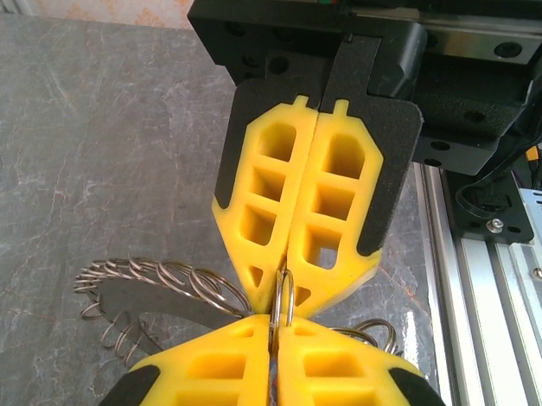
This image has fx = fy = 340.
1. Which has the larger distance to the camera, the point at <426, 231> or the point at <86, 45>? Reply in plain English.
That would be the point at <86, 45>.
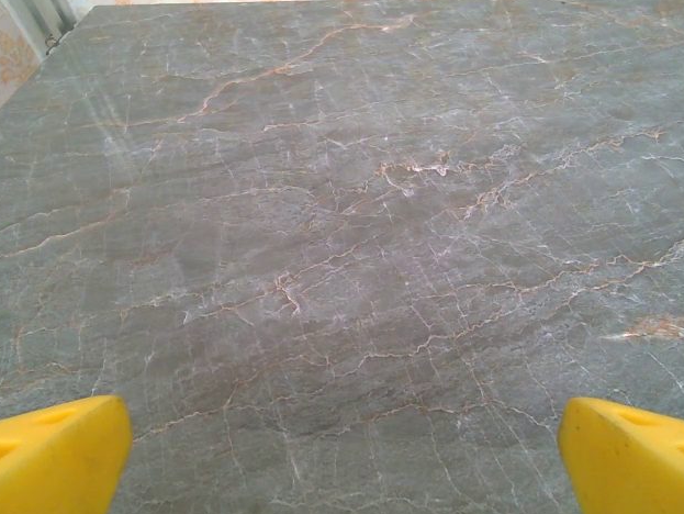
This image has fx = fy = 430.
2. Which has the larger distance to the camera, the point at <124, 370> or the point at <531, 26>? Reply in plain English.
That would be the point at <531, 26>.
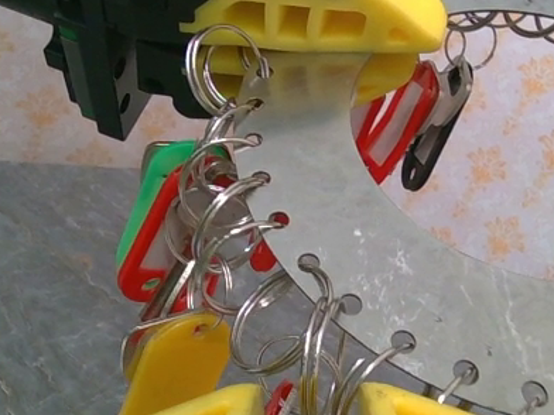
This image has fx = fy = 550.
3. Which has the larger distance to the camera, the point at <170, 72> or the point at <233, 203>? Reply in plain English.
That would be the point at <170, 72>.
